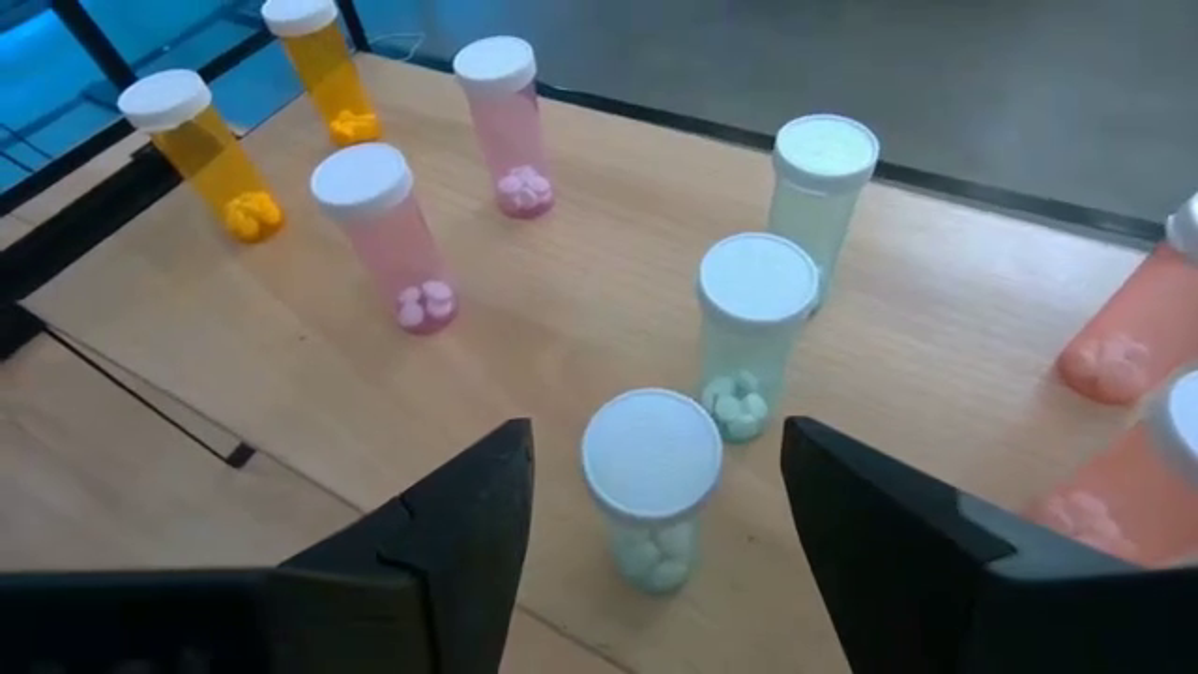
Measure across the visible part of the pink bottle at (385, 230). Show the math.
True span ≈ 6.5 cm
Endpoints: (344, 148), (436, 330)
Span in pixels = sqrt((436 - 344)^2 + (330 - 148)^2) = 204 px
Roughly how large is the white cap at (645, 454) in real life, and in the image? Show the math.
True span ≈ 2.5 cm
Endpoints: (583, 454), (721, 454)
Span in pixels = 721 - 583 = 138 px
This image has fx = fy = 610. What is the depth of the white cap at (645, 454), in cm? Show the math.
Depth = focal length * true span / span in pixels = 610 * 2.5 / 138 = 11.1 cm
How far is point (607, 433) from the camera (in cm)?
11.3
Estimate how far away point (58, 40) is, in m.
2.443
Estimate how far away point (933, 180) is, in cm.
164.3
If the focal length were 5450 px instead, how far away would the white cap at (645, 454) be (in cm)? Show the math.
Depth = focal length * true span / span in pixels = 5450 * 2.5 / 138 = 98.7 cm
